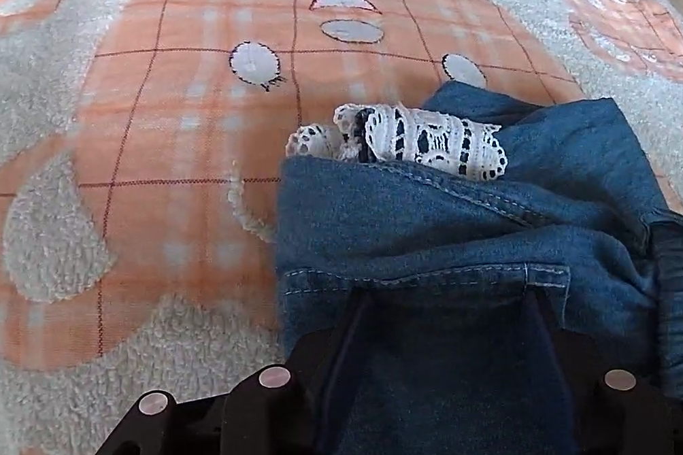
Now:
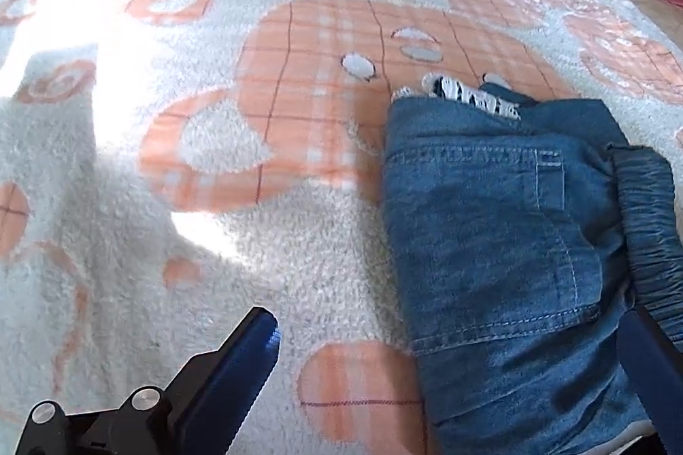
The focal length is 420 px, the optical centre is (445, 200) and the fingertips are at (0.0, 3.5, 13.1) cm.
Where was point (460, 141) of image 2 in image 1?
[396, 264]
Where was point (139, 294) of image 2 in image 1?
out of view
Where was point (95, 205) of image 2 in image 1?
out of view
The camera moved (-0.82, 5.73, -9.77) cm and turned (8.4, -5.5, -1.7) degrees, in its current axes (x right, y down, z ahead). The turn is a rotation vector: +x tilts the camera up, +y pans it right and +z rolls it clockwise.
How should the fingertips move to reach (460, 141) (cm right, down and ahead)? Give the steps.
Match in image 1: (396, 264)
Lens distortion: small
Without the rotation = (396, 264) rotated by (-8.4, 5.5, 1.7) degrees = (433, 327)
Shift in y = 327 − 141 = 186 px
Pixels from centre = 327 − 200 = 127 px
Depth = (focal length × move down − pixels from centre × move ahead) / shift = (420 × 5.73 − 127 × (-9.77)) / 186 = (2406.6 − (-1240.79)) / 186 = 3647.39 / 186 = 19.6 cm
Right of the camera = (x − centre x) × depth / focal length = (460 − 445) × 19.6 / 420 = 0.7 cm
Down from the camera = (y − centre y) × depth / focal length = (141 − 200) × 19.6 / 420 = -2.8 cm
Offset = (right, down, depth) − fingertips = (0.7, -2.8, 19.6) − (0.0, 3.5, 13.1) = (0.7, -6.3, 6.5) cm
Between the fingers? no
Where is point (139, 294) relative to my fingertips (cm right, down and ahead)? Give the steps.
Match in image 1: out of view, so can't triangulate
Depth by eye ≈ 14.4 cm
Right of the camera ≈ -13.3 cm
Down from the camera ≈ 4.1 cm
Offset = (right, down, depth) − fingertips = (-13.3, 4.1, 14.4) − (0.0, 3.5, 13.1) = (-13.3, 0.6, 1.3) cm
Between the fingers? no
